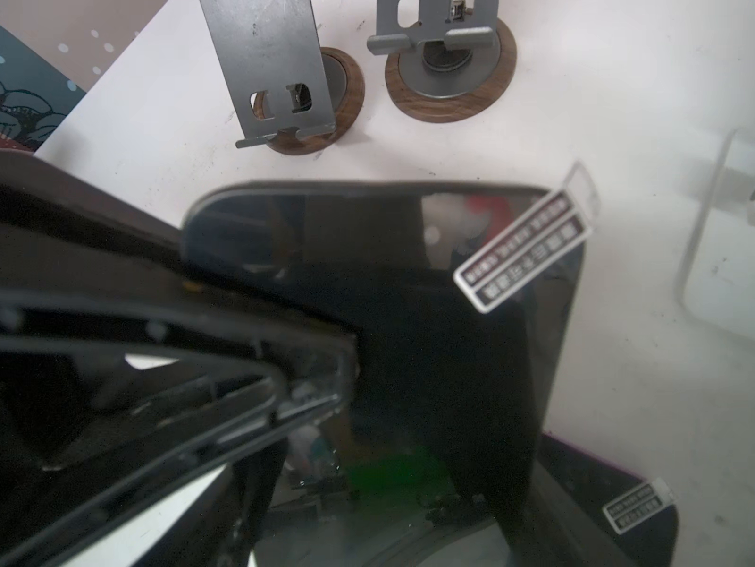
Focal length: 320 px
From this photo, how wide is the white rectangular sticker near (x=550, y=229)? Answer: 1 centimeter
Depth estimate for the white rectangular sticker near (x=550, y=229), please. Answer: 6 centimeters
